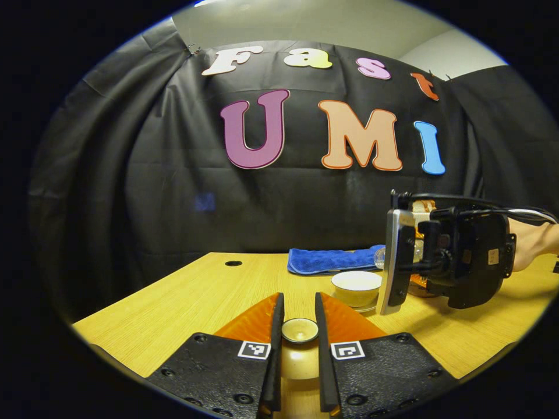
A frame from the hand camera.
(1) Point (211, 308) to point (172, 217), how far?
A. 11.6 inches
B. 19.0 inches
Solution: B
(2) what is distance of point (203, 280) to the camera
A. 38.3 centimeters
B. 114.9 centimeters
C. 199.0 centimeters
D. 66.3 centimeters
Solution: A
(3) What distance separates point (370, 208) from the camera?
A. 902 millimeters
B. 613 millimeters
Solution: B
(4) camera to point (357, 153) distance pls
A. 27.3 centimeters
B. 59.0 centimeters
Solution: B
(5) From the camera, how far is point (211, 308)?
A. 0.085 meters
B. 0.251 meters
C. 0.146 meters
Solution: B
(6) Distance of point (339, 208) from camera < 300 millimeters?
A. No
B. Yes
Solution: A
